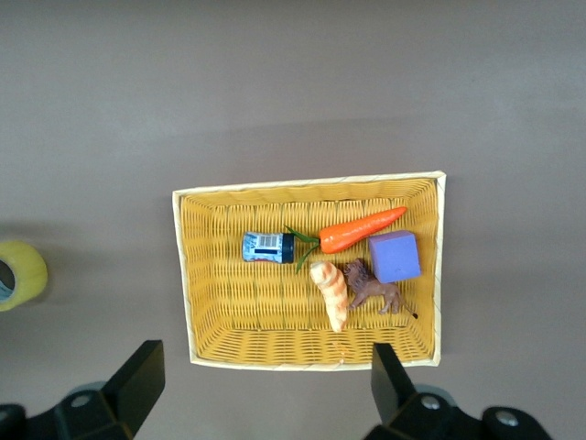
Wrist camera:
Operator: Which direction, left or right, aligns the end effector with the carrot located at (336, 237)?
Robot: right
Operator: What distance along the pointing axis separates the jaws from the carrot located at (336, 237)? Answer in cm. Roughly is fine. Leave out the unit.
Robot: 38
